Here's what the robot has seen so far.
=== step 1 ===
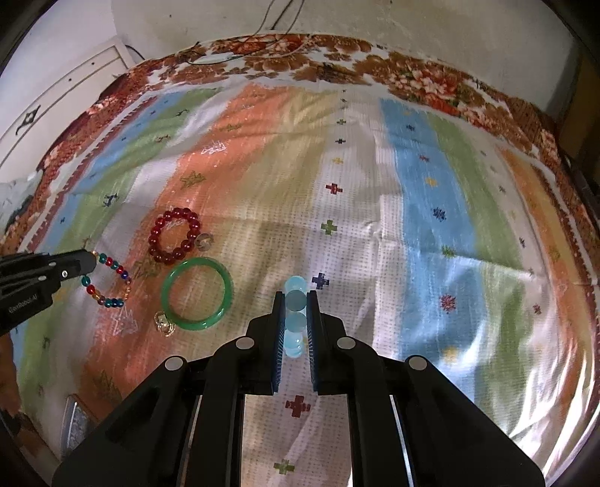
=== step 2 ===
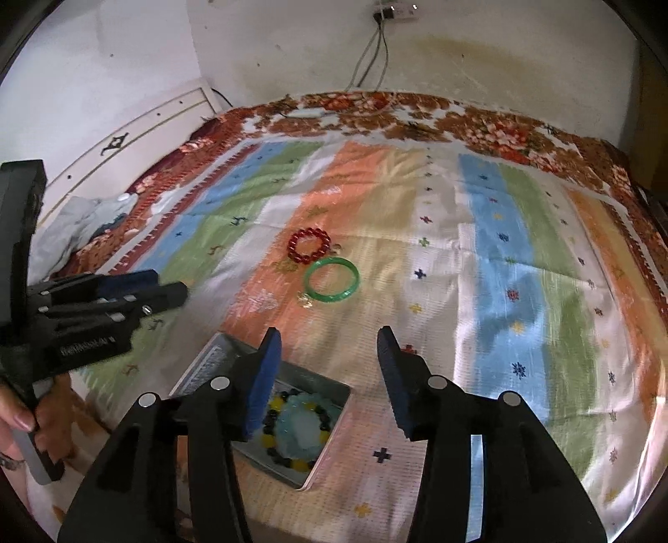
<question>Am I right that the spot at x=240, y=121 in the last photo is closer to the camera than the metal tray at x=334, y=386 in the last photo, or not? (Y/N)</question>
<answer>N</answer>
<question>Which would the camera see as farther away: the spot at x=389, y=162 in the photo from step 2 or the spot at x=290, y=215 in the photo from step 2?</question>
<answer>the spot at x=389, y=162 in the photo from step 2</answer>
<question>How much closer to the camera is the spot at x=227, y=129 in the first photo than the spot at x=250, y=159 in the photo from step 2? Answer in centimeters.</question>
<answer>32.1 cm</answer>
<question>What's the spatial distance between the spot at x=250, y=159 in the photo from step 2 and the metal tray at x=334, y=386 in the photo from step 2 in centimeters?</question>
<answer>around 68.5 cm</answer>
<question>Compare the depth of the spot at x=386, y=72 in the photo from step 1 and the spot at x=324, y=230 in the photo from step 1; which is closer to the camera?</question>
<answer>the spot at x=324, y=230 in the photo from step 1</answer>
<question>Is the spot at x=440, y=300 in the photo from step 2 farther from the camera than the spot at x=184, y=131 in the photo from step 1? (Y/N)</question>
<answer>N</answer>
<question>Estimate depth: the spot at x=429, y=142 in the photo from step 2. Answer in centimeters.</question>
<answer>around 62.5 cm</answer>
